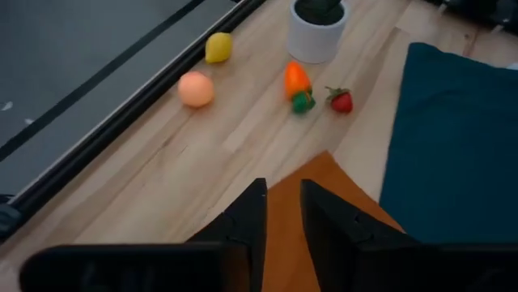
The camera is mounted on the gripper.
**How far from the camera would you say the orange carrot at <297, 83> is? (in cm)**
39.7 centimetres

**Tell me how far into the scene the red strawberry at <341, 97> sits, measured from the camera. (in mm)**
399 millimetres

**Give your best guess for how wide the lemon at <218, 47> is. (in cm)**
4.3 centimetres

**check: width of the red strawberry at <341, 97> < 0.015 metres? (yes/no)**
no

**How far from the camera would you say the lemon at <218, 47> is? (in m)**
0.431 metres

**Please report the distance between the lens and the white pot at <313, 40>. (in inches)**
16.5 inches

